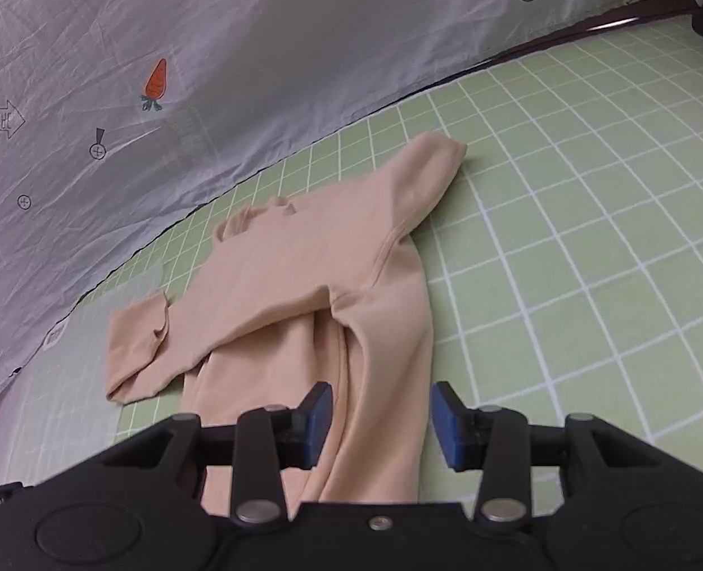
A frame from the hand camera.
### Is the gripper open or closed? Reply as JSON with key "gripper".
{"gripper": "open"}

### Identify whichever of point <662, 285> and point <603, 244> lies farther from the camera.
point <603, 244>

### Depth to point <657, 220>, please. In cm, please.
about 20.6 cm

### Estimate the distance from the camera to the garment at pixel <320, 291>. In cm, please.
about 24.4 cm

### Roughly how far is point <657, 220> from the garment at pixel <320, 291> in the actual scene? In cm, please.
about 21.3 cm

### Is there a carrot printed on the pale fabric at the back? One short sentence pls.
Yes, there's an orange carrot printed on it.

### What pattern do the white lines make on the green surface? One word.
Grid

